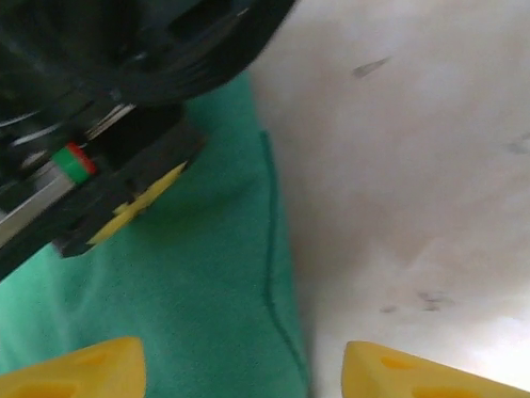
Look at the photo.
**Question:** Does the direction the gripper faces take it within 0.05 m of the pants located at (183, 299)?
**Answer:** Yep.

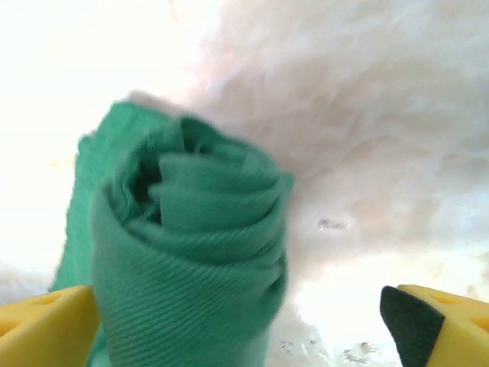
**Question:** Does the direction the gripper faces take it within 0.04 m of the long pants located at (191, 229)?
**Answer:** Yep.

